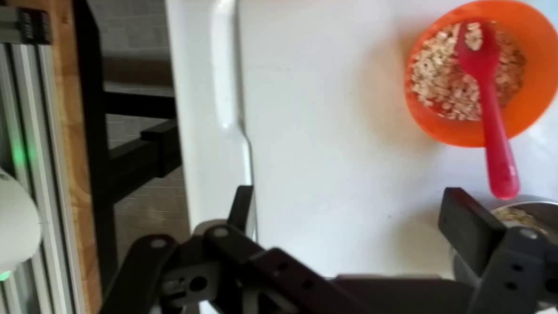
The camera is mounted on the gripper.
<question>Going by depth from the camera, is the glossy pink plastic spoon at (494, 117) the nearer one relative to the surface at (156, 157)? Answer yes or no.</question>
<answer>Yes.</answer>
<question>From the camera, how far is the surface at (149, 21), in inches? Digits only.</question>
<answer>50.2</answer>
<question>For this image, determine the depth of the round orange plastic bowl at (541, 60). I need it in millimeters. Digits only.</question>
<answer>290</answer>
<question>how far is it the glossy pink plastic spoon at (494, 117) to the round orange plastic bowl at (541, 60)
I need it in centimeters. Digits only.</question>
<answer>6.3</answer>
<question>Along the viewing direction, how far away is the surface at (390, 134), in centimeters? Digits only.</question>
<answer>35.8</answer>
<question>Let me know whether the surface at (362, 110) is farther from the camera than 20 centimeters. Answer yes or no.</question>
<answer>Yes.</answer>
